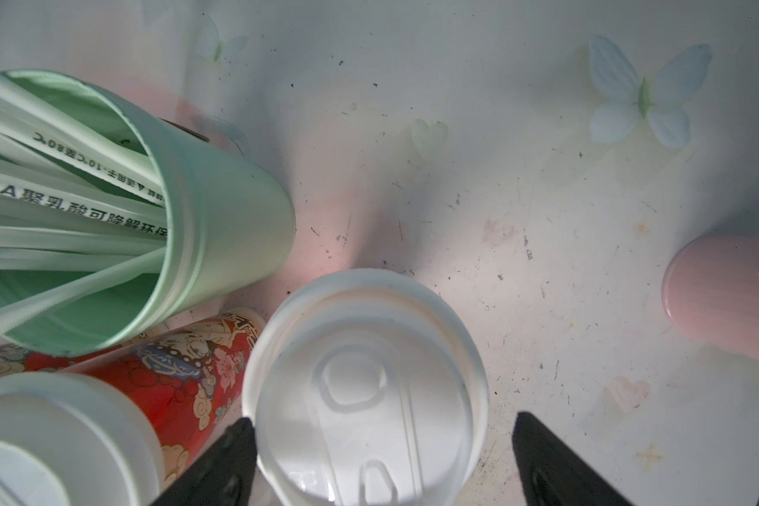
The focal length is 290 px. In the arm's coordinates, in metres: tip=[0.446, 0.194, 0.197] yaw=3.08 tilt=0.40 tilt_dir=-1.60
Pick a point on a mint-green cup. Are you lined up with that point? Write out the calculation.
Mint-green cup: pixel (230, 212)
Spot straight below the gripper: (379, 427)
Offset right in the image ≈ -0.081 m
Offset up in the image ≈ 0.070 m
Image right, in the arm's axes = (cos(yaw), sin(yaw)) = (cos(3.08), sin(3.08)) = (-0.998, 0.062)
Image up, in the arm's axes = (-sin(yaw), cos(yaw)) = (-0.062, -0.998)
Move = offset right * image right + offset up * image up = -0.081 * (-0.998, 0.062) + 0.070 * (-0.062, -0.998) = (0.076, -0.075) m
Goal = tip + move = (0.446, 0.194) + (0.076, -0.075) = (0.522, 0.119) m
Length of the move = sqrt(0.076^2 + (-0.075)^2) = 0.107 m
Lined up (within 0.02 m)? 0.107 >= 0.02, so no
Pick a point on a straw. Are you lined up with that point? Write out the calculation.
Straw: pixel (48, 300)
Spot straight below the gripper: (379, 427)
Offset right in the image ≈ -0.146 m
Offset up in the image ≈ 0.032 m
Image right, in the arm's axes = (cos(yaw), sin(yaw)) = (cos(3.08), sin(3.08)) = (-0.998, 0.062)
Image up, in the arm's axes = (-sin(yaw), cos(yaw)) = (-0.062, -0.998)
Move = offset right * image right + offset up * image up = -0.146 * (-0.998, 0.062) + 0.032 * (-0.062, -0.998) = (0.144, -0.041) m
Goal = tip + move = (0.446, 0.194) + (0.144, -0.041) = (0.590, 0.153) m
Length of the move = sqrt(0.144^2 + (-0.041)^2) = 0.150 m
Lined up (within 0.02 m)? 0.150 >= 0.02, so no
